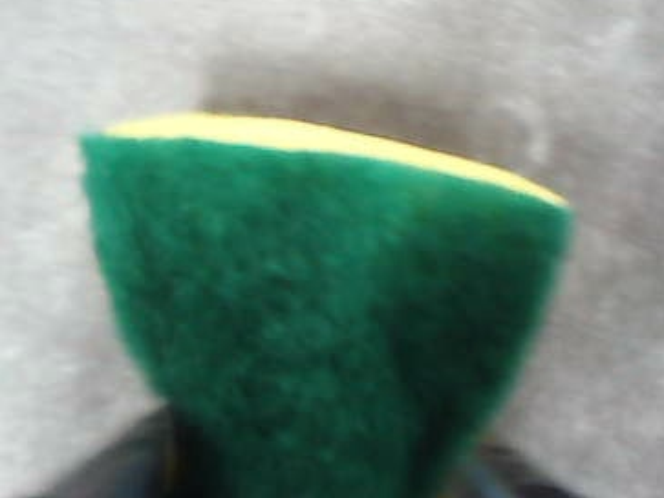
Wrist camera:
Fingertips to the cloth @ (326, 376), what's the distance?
around 2.9 centimetres
